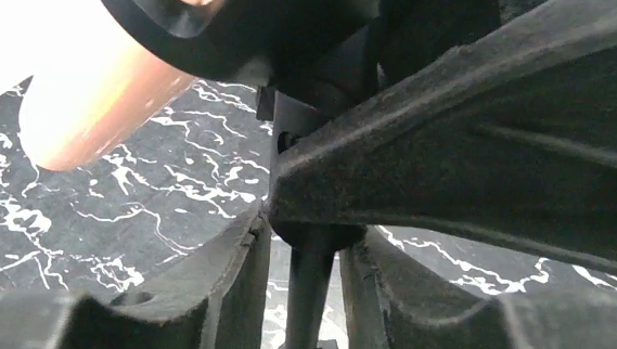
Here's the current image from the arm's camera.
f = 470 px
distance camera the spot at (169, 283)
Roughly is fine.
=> Approx. 8 cm
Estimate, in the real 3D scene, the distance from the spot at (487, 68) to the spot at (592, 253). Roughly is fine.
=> Approx. 5 cm
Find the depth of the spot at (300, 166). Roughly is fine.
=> Approx. 8 cm
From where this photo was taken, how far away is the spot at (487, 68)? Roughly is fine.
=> Approx. 7 cm
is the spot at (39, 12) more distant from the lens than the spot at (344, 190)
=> Yes
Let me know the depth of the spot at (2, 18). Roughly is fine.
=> Approx. 52 cm
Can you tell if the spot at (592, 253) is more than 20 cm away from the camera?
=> No
